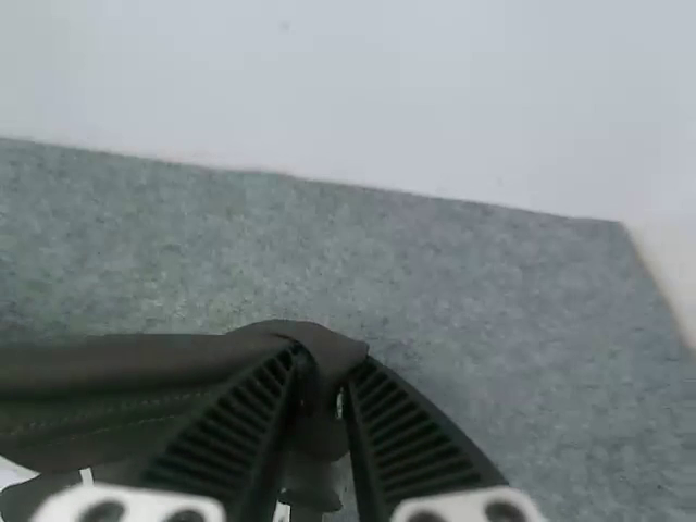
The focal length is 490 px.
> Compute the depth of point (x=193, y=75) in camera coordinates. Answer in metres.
0.373 metres
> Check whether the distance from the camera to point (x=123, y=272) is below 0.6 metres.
yes
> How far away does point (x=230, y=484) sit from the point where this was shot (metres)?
0.082 metres
